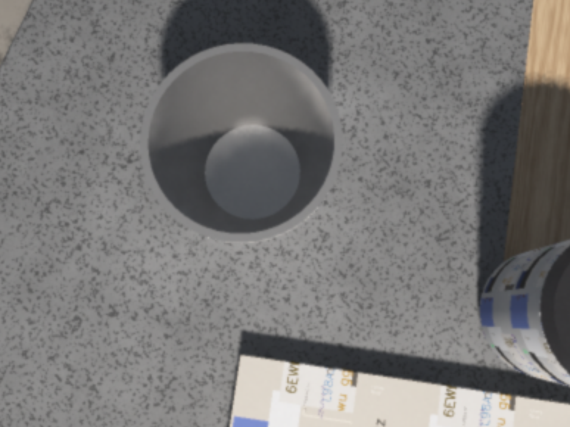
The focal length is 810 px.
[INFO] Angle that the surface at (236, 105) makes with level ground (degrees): 75
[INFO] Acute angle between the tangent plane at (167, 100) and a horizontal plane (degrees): 85
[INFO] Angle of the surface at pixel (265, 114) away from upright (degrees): 17
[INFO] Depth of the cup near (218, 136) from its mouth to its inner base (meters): 0.081
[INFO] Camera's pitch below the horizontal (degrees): 83
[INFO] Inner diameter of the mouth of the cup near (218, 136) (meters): 0.085
